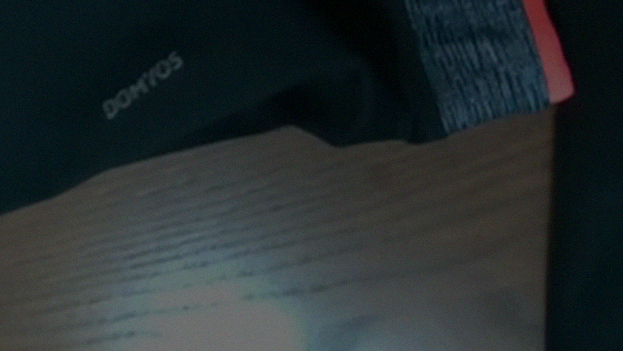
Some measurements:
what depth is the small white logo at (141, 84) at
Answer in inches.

11.1

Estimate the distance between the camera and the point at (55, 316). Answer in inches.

12.3

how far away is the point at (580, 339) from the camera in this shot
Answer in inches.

11.7

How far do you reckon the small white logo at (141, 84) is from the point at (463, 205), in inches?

5.6

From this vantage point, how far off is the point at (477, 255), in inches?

11.7

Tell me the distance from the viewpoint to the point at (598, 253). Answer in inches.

11.4

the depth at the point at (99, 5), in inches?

11.0

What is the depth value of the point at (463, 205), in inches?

11.5

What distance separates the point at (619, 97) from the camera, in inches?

10.9

